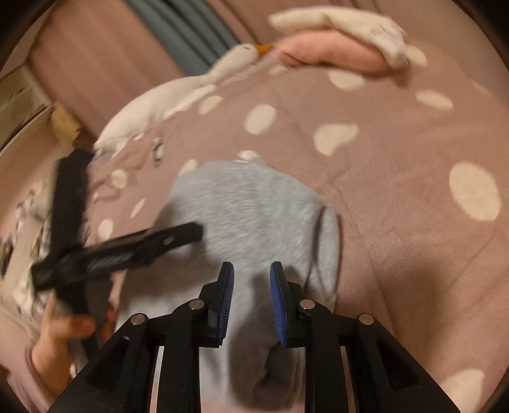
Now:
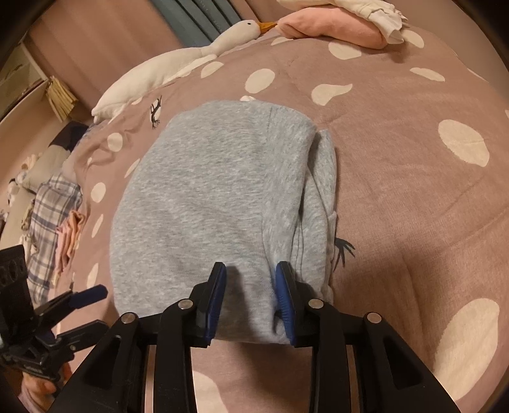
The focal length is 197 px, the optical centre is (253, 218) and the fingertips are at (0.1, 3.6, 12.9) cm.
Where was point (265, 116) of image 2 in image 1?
[268, 185]
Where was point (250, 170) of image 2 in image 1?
[256, 247]
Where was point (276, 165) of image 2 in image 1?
[282, 245]
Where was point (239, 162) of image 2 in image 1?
[244, 238]
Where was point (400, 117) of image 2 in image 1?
[410, 169]
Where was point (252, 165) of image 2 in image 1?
[258, 241]
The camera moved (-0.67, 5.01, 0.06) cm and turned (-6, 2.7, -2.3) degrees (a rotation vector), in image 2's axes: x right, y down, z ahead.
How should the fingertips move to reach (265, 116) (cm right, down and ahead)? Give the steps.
Match in image 1: (268, 185)
Lens distortion: too large to triangulate
Estimated depth ≈ 15.1 cm
Right of the camera ≈ 1.0 cm
Down from the camera ≈ -8.7 cm
Offset = (right, down, depth) - fingertips = (1.0, -8.7, 15.1) - (0.1, 3.6, 12.9) = (0.9, -12.3, 2.2) cm
If I closed now, would that point be between the fingertips? no
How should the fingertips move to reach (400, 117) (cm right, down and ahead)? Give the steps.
Match in image 1: (410, 169)
Lens distortion: too large to triangulate
Estimated depth ≈ 14.5 cm
Right of the camera ≈ 15.6 cm
Down from the camera ≈ -10.7 cm
Offset = (right, down, depth) - fingertips = (15.6, -10.7, 14.5) - (0.1, 3.6, 12.9) = (15.5, -14.3, 1.6) cm
If I closed now, would that point be between the fingertips? no
